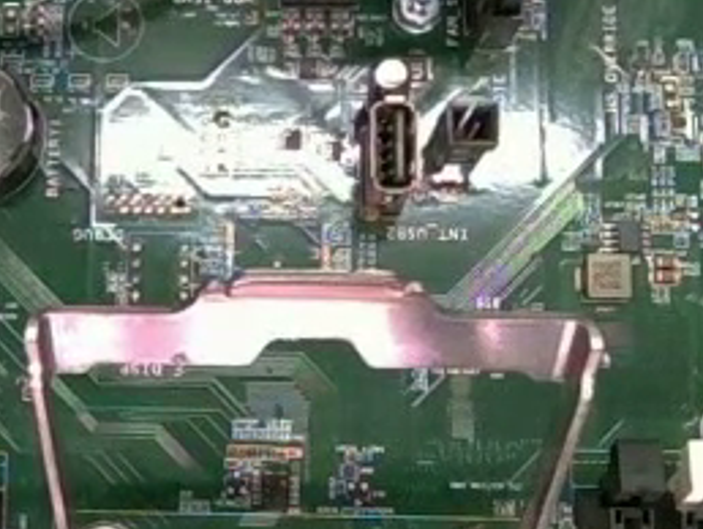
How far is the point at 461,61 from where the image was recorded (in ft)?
0.590

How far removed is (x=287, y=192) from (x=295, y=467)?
0.043m

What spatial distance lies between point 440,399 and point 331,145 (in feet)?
0.142

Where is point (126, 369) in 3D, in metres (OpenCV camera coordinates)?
(-0.034, 0.016, 0.162)

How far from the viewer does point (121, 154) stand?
0.171 meters

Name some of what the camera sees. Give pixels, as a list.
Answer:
- cpu cover (129, 339)

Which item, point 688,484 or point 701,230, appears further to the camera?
point 701,230

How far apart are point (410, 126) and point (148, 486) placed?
67mm

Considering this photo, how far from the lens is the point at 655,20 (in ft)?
0.606

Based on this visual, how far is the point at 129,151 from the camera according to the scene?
6.74 inches

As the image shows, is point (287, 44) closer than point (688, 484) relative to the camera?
No

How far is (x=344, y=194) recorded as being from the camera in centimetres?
17.4

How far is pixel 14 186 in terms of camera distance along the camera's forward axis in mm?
167

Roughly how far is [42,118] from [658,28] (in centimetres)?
9.9

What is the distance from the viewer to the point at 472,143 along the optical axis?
0.170 meters

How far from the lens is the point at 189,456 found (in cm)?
16.3

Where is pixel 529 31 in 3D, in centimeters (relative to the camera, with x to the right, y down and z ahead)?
(2.8, -3.7, 18.2)
